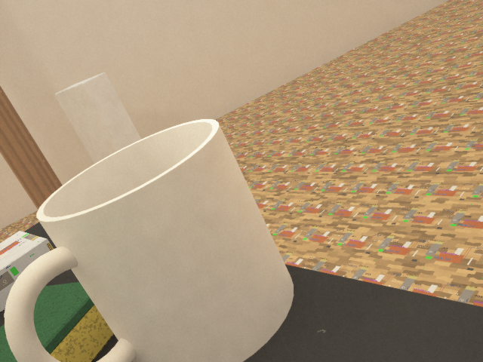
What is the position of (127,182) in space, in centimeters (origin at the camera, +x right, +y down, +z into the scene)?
(-6.1, 0.1, 25.7)

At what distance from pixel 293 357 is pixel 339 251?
1.317 metres

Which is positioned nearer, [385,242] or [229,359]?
[229,359]

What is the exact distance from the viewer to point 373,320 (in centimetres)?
19.3

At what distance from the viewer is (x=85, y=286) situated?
202 millimetres

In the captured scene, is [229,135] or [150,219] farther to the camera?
[229,135]

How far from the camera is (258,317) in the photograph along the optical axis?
0.673 ft

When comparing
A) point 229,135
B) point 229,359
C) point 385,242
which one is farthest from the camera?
point 229,135

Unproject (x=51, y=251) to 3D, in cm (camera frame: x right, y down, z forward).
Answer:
(-7.4, 2.8, 18.8)

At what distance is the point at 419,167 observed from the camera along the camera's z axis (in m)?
1.735

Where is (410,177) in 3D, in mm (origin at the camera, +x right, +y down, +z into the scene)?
(599, -12, 1692)

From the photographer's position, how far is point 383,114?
7.778 feet

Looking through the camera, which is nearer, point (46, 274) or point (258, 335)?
point (46, 274)

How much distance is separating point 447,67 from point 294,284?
267.6 cm

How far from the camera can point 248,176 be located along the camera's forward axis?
2391mm

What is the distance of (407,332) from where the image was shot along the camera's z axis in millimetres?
180

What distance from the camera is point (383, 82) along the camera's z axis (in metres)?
2.836

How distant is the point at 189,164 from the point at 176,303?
56mm

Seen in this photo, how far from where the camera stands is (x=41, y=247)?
382mm

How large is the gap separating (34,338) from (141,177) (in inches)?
4.06

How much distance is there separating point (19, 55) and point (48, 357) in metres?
3.639

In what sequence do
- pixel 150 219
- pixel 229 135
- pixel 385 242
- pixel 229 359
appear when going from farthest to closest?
1. pixel 229 135
2. pixel 385 242
3. pixel 229 359
4. pixel 150 219

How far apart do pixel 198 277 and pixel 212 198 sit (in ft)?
0.104
